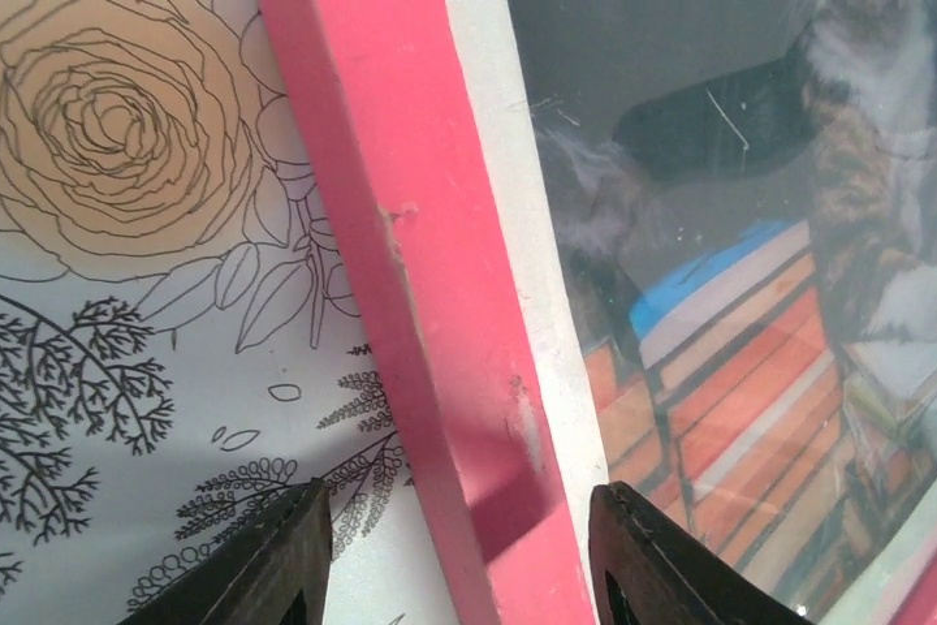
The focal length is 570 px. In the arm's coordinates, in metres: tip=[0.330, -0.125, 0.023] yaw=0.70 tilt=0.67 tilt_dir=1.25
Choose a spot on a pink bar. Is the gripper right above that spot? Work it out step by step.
Pink bar: pixel (366, 52)
Going straight down, the gripper lands at: (457, 514)
Gap right in the image ≈ -0.015 m
Gap up in the image ≈ 0.073 m
Image right, in the arm's axes = (cos(yaw), sin(yaw)) = (cos(0.70), sin(0.70)) = (0.765, 0.644)
Image up, in the arm's axes = (-sin(yaw), cos(yaw)) = (-0.644, 0.765)
Move = gap right · image right + gap up · image up = -0.015 · (0.765, 0.644) + 0.073 · (-0.644, 0.765) = (-0.058, 0.046) m
Target = tip + move = (0.330, -0.125) + (-0.058, 0.046) = (0.272, -0.079) m
Length of the move = √((-0.058)² + 0.046²) = 0.074 m
Lined up (within 0.02 m)? 0.074 ≥ 0.02, so no
